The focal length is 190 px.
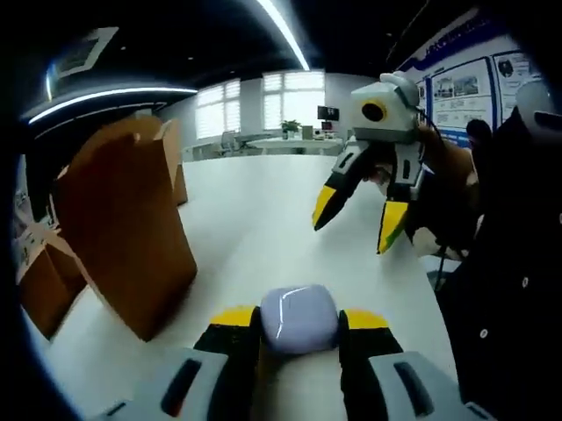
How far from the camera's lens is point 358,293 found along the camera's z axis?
0.14 metres

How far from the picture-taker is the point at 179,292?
137 millimetres

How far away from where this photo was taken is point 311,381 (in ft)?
0.26

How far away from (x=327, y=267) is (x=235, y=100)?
16.915ft

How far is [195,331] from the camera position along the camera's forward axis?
0.11m

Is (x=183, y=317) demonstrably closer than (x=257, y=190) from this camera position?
Yes

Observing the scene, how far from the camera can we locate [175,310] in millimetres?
119

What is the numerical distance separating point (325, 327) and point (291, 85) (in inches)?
191.61

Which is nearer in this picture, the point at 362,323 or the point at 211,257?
the point at 362,323

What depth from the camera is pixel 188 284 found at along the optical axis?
0.482ft

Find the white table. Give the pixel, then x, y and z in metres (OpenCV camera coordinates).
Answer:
[255, 228], at (-0.051, 0.004, 0.236)

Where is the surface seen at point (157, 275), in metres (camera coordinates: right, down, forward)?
(-0.107, 0.040, 0.112)

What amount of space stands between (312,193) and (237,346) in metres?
0.31

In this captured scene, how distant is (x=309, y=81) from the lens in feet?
11.30

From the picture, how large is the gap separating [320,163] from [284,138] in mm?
1891

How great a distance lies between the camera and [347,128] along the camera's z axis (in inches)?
149.16

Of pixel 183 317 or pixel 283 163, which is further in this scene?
pixel 283 163

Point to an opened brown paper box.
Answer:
[123,231]

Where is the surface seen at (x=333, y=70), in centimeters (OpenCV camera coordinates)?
(90.5, -363.9, 316.7)
